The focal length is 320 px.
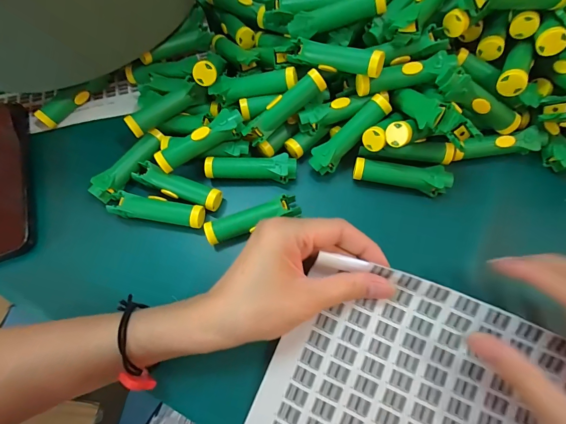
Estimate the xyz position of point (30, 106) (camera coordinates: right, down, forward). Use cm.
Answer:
(-26.9, -11.3, 33.9)

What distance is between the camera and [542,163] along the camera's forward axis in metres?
0.293

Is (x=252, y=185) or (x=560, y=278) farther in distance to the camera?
(x=252, y=185)

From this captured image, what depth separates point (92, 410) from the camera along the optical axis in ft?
1.626

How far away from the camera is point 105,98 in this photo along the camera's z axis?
334 millimetres

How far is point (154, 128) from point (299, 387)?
0.825 feet

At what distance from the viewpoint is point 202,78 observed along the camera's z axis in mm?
271

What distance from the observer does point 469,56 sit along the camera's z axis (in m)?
0.274

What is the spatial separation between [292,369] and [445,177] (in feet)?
0.642

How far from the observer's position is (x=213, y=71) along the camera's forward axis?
27.1 centimetres

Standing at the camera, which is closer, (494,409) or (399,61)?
(494,409)

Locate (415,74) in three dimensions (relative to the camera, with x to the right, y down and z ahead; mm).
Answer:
(110, -114, 264)

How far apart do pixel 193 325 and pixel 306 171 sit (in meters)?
0.169

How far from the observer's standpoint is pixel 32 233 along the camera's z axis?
28.0 centimetres

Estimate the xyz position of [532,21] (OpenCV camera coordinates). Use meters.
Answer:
(0.199, -0.152, 0.254)

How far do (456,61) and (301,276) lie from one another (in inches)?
8.64

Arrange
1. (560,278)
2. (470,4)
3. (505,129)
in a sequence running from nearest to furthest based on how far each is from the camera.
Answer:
(560,278) < (470,4) < (505,129)

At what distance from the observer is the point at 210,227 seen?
0.864ft

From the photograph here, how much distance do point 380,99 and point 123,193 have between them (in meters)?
0.232

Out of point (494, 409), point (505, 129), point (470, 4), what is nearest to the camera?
point (494, 409)

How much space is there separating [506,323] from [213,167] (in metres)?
0.248

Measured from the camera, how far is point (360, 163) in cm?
27.6

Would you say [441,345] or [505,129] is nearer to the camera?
[441,345]
